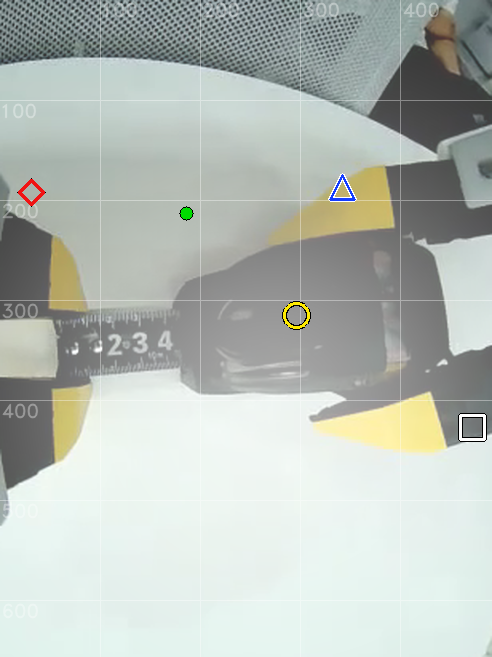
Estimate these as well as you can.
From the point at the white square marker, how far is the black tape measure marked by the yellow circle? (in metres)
0.064
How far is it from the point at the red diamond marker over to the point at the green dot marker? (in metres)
0.075
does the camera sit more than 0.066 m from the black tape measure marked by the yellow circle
Yep.
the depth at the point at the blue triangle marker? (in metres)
0.099
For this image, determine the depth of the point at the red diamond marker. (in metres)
0.122
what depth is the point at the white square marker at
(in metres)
0.083
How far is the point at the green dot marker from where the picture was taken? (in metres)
0.152
